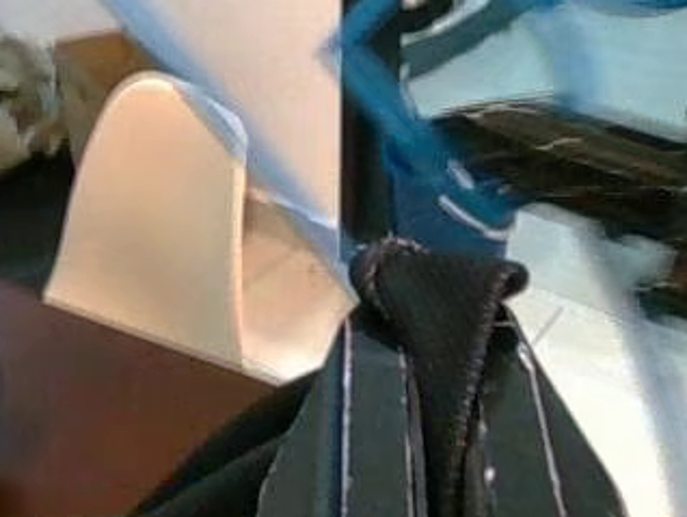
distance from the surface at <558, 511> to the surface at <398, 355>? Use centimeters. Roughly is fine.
2 cm

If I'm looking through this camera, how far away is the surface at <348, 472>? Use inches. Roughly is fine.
3 in

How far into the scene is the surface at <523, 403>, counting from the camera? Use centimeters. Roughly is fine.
7 cm

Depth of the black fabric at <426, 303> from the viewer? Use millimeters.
84 mm

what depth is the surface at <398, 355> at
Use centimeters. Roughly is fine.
8 cm

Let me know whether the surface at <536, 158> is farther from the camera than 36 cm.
no

